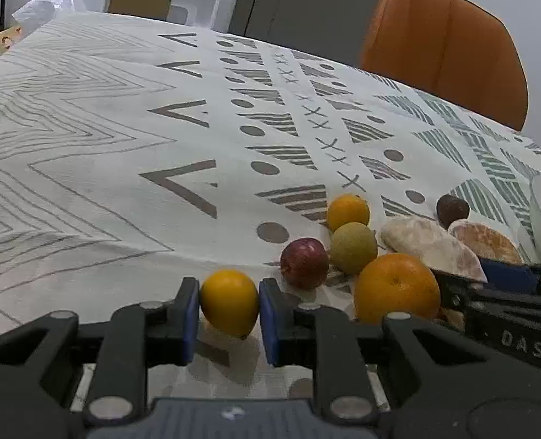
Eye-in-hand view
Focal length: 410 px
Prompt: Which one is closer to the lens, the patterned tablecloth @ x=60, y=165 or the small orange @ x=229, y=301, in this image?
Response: the small orange

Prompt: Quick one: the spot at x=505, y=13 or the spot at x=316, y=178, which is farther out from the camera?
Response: the spot at x=505, y=13

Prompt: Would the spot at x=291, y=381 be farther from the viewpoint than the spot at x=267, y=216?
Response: no

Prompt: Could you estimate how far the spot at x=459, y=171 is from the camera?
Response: roughly 0.363 metres

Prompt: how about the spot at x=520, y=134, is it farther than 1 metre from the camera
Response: no

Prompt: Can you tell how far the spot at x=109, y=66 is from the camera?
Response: roughly 0.310 metres

